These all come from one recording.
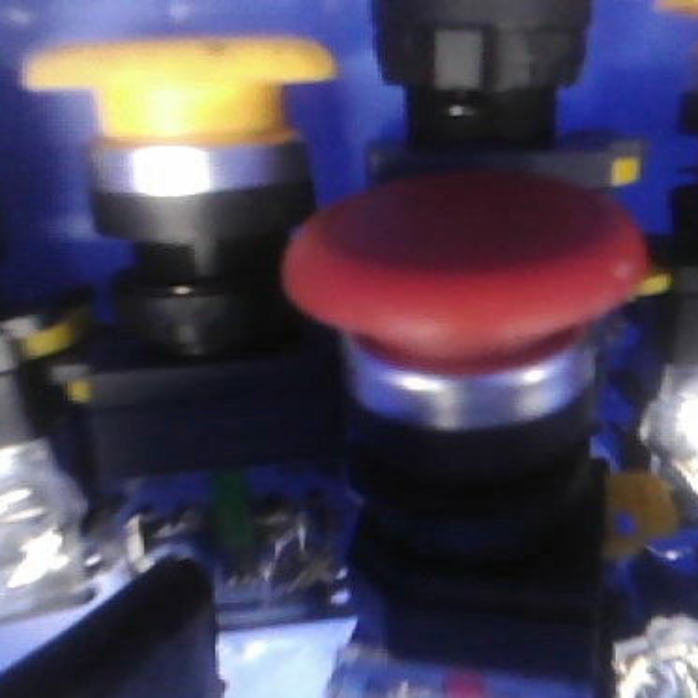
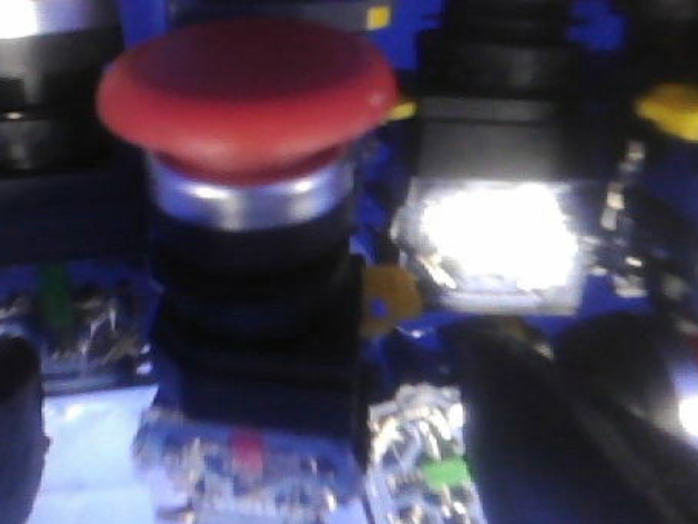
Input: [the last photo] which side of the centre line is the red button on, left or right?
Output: left
